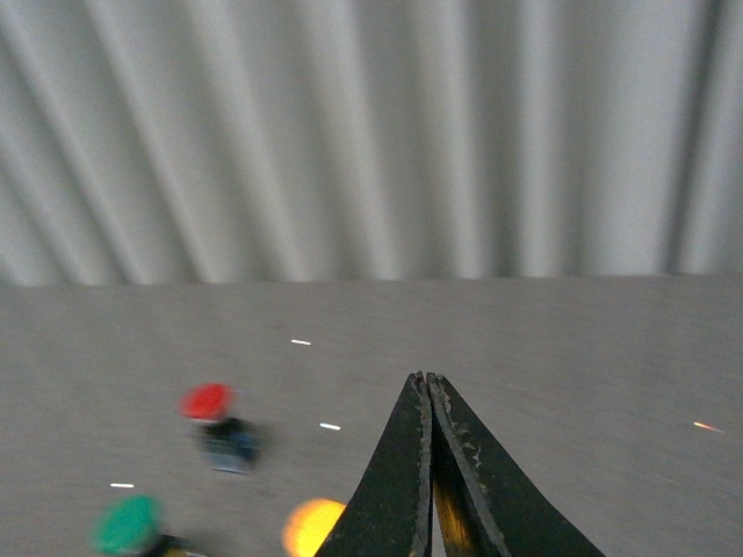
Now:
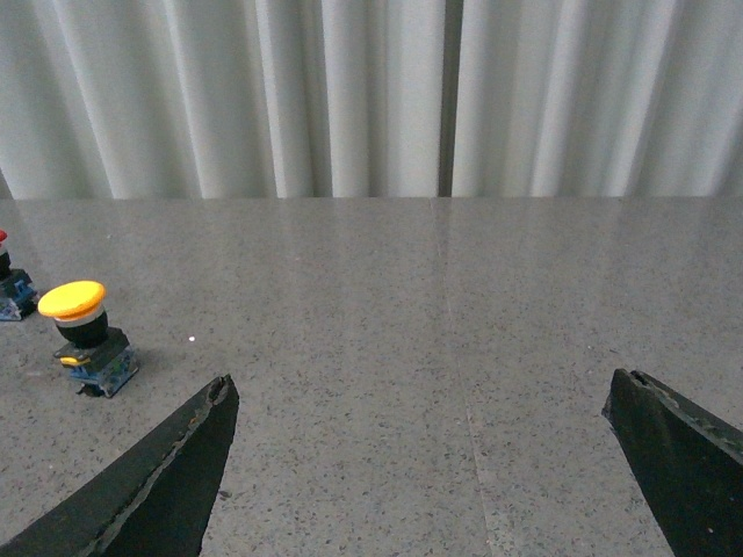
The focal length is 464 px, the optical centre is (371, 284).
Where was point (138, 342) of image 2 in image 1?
hidden
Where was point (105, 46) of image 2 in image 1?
[285, 136]
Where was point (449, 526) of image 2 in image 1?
out of view
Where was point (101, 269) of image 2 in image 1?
[304, 394]
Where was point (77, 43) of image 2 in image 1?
[261, 138]
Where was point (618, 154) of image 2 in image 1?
out of view
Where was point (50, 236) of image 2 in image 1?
[246, 338]
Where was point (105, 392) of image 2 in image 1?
out of view
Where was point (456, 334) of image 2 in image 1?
out of view
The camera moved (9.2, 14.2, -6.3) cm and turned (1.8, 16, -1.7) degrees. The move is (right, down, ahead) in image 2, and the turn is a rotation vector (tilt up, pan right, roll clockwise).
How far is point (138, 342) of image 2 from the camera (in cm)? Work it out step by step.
Same point in image 1: hidden, so can't triangulate
Depth ≈ 38.7 cm
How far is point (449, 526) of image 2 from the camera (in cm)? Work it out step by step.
Same point in image 1: out of view, so can't triangulate
Depth ≈ 24.5 cm
